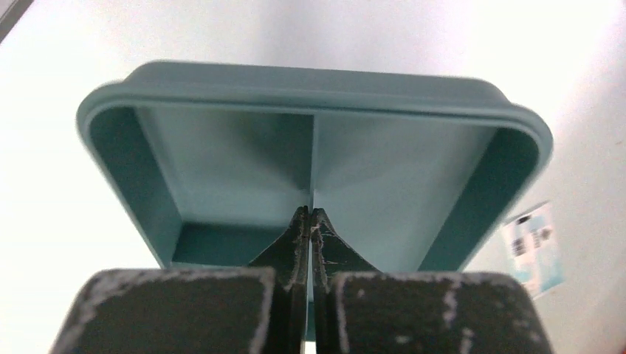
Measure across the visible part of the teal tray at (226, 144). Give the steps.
Actual size ≈ 15.4 cm
Edges: (97, 163), (537, 171)
Size in pixels = √((537 - 97)² + (171 - 163)²) = 440 px
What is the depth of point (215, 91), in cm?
9.2
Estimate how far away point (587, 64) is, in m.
0.302
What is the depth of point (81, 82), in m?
0.216
